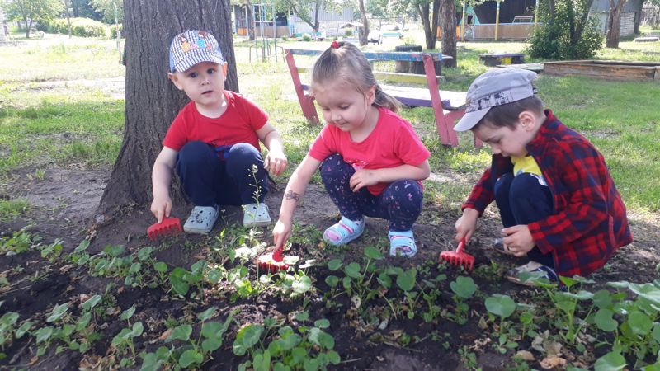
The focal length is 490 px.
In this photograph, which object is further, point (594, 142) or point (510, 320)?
point (594, 142)

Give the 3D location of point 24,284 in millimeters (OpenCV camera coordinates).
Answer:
(-1510, 491, 2445)

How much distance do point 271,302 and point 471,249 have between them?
104cm

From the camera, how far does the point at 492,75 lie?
2037 millimetres

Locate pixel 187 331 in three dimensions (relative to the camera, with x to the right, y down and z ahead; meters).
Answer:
(-0.52, 0.54, 1.81)

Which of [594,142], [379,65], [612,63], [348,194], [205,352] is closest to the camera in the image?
[205,352]

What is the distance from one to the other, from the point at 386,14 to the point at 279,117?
2162 inches

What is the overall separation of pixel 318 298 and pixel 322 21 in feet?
179

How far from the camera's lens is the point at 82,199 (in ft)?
11.5

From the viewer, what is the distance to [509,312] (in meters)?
1.72

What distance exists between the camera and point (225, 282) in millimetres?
2285

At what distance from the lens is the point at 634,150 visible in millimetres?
4594

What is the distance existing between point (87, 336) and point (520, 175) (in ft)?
6.16

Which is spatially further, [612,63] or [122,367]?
[612,63]

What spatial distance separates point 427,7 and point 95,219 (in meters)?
18.8

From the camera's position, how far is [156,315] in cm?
211

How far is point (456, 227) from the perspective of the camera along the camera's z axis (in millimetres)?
2389

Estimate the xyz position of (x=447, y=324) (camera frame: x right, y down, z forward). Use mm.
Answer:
(452, 535, 1904)

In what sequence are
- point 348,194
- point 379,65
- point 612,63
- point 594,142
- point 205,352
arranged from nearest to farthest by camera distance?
point 205,352, point 348,194, point 594,142, point 612,63, point 379,65

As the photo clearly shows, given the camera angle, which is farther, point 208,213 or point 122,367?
point 208,213

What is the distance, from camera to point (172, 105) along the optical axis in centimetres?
306

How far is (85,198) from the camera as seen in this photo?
3.52 metres

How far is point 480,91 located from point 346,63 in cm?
58
